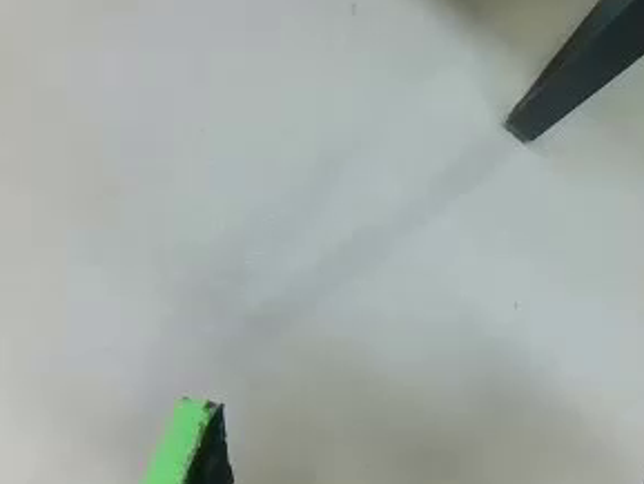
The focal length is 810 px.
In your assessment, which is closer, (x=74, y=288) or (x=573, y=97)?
(x=573, y=97)

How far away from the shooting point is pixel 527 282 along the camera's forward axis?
0.846 feet

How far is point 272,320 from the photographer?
25.4cm

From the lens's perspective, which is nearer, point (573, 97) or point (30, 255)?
point (573, 97)

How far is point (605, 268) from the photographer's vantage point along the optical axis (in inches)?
10.20

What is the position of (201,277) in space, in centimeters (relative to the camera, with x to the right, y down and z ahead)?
(-3.8, 1.2, 25.4)

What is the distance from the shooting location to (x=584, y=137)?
0.860ft

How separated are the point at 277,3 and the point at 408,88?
2.08 inches

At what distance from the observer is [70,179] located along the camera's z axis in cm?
25.5

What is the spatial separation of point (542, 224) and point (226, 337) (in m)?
0.110

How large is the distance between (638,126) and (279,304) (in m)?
0.137

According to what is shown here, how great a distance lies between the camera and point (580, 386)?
0.256 meters

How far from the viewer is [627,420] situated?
25.6 cm

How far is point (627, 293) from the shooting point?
0.849ft

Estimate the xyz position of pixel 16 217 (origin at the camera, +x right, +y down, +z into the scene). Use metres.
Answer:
(-0.101, -0.007, 0.253)
